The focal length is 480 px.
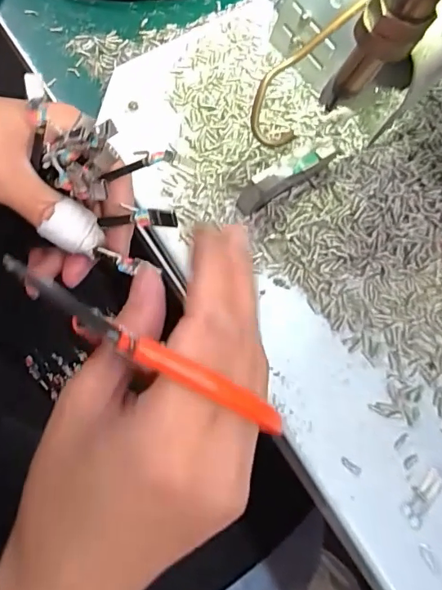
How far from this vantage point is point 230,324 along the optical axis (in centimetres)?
16.0

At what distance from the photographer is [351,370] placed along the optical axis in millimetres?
270

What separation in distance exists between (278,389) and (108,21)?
0.837 ft

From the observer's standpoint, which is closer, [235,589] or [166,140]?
[166,140]

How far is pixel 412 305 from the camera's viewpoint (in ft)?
0.922

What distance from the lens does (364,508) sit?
260 millimetres

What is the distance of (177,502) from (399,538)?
147 millimetres

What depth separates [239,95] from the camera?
282 millimetres

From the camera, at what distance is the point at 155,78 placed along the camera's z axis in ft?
0.904

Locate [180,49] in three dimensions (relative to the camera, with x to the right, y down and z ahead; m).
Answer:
(-0.025, -0.160, 0.283)

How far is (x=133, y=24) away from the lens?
29.4 cm

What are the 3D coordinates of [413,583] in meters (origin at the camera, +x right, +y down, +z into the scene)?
(0.079, 0.118, 0.260)

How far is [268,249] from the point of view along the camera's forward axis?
0.270 m

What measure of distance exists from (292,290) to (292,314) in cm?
1.2

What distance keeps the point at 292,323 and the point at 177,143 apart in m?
0.119

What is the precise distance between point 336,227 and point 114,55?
178mm

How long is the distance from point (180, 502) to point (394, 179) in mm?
212

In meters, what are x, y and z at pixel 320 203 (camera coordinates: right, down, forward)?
(0.052, -0.052, 0.266)

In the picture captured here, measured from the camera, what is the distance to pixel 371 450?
0.265 meters

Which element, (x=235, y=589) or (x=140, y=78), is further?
(x=235, y=589)
